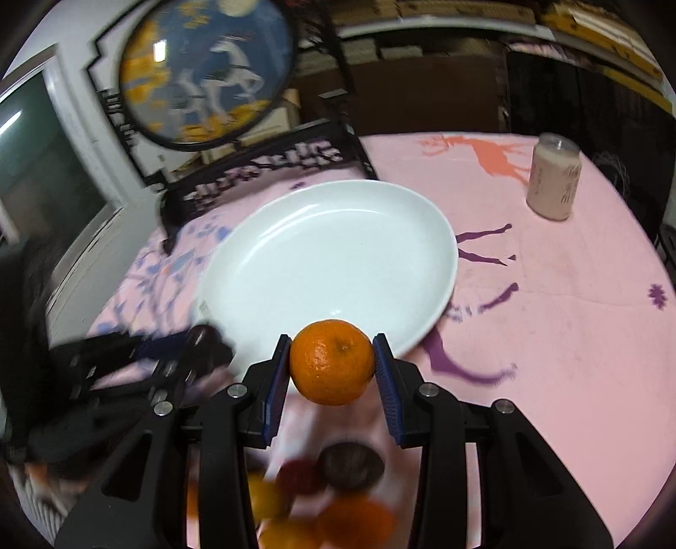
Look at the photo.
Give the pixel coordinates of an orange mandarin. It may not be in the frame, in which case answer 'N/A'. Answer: (332, 361)
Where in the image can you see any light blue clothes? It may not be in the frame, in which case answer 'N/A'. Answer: N/A
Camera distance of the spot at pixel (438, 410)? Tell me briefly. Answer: Close to 2.6 inches.
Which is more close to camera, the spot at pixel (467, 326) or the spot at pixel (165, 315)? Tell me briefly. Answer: the spot at pixel (467, 326)
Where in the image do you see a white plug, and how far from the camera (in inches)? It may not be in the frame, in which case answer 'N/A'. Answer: N/A
